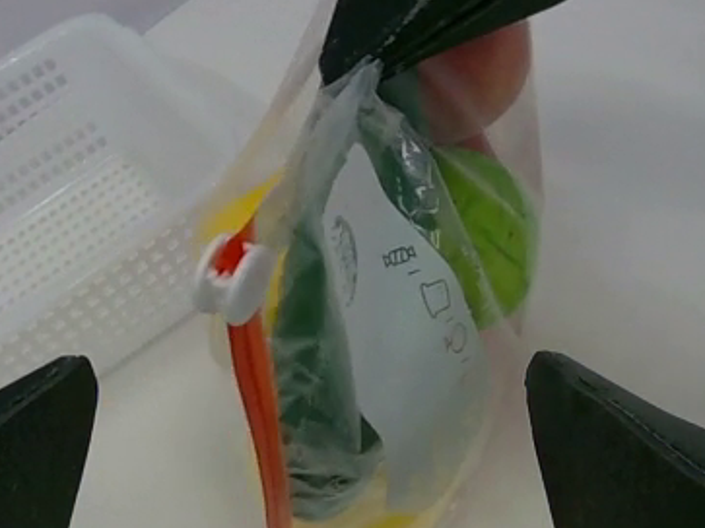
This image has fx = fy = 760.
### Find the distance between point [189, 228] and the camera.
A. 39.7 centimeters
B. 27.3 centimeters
A

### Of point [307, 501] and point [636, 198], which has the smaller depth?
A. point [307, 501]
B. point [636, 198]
A

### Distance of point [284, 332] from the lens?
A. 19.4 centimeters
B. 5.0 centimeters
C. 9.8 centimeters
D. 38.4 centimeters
A

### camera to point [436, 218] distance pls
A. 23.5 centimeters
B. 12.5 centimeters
A

